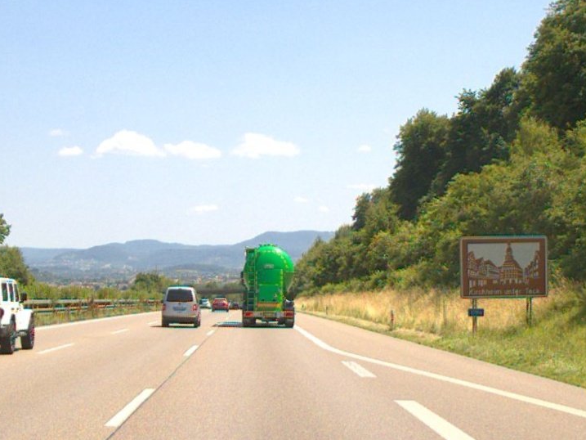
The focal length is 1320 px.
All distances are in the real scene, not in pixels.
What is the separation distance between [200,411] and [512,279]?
1168 inches

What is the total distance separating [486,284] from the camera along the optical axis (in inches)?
1795

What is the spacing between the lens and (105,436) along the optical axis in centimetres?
1409

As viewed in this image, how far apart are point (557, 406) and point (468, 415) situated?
2.04 meters

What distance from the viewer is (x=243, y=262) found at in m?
63.6

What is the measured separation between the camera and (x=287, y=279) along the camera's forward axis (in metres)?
63.9

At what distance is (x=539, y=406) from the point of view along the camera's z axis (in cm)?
1853

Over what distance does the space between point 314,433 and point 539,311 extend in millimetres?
32991

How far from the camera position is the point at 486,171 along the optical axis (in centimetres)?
7798

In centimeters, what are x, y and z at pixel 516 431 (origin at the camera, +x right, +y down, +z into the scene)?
(256, 231, 1514)

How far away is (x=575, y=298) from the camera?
45.9m

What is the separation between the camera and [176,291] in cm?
6044

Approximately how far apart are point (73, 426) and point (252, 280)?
48.3 m

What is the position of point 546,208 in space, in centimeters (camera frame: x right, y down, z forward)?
(1091, -44, 5756)

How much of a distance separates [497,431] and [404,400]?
4353mm

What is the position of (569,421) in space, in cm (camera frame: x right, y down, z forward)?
(339, 237, 1629)

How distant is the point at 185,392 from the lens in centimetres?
2079
